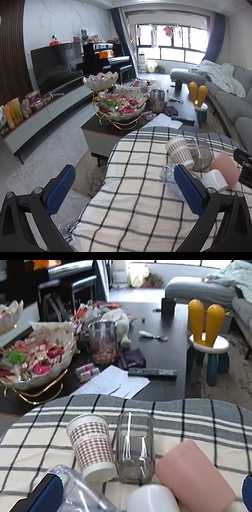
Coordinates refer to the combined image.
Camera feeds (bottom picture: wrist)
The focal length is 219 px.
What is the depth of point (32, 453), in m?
0.354
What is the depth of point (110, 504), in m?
0.245
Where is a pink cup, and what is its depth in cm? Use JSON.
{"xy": [195, 485], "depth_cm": 25.9}
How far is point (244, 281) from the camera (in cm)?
178.1
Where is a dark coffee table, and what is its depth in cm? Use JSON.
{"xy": [160, 363], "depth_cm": 76.1}
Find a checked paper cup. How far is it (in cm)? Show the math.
Location: (92, 446)
Endpoints: (82, 415), (105, 482)
Span in the image = sqrt((105 - 82)^2 + (482 - 415)^2) = 71 px
True span ≈ 10.8 cm
Depth = focal length * true span / span in the image = 219 * 10.8 / 71 = 33.3 cm
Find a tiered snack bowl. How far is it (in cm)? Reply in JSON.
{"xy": [32, 361], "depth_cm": 59.5}
